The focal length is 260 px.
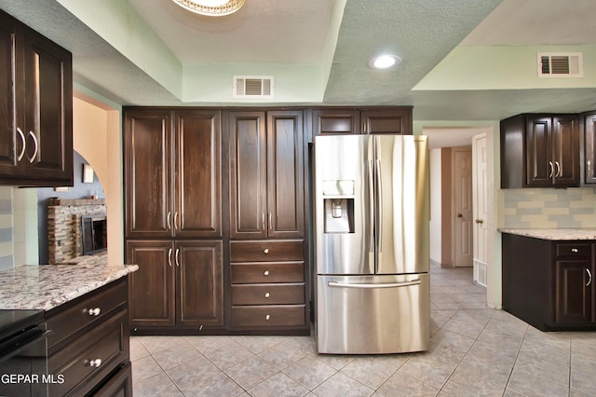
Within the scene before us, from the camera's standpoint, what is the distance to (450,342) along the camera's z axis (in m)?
2.38

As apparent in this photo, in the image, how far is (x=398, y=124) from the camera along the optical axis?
260cm

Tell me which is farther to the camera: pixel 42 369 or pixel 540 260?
pixel 540 260

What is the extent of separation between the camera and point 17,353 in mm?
925

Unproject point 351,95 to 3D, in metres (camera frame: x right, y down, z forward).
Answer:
(0.47, -0.90, 2.33)

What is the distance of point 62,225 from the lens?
17.0ft

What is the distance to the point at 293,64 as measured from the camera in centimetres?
245

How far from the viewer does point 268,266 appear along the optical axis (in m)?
2.52

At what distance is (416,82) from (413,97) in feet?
0.94

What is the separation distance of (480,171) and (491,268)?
58.3 inches

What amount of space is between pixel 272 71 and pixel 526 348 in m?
3.32

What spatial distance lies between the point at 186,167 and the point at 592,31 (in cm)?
345

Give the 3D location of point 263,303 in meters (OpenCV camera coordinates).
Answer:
(-0.33, 0.99, 2.51)

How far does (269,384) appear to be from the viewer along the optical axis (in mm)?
1879

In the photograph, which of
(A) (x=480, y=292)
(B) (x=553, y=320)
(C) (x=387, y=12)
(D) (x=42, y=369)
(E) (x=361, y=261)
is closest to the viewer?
(D) (x=42, y=369)

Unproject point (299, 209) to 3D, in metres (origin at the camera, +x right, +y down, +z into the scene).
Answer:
(0.01, 0.10, 2.53)

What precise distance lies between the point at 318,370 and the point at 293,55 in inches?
101

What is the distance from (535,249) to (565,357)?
0.95 meters

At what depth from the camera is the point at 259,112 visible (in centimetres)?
255

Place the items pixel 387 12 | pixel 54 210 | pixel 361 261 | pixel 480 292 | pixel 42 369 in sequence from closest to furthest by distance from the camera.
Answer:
pixel 42 369
pixel 387 12
pixel 361 261
pixel 480 292
pixel 54 210

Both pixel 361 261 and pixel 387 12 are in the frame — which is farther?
pixel 361 261

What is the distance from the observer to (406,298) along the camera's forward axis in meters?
2.13
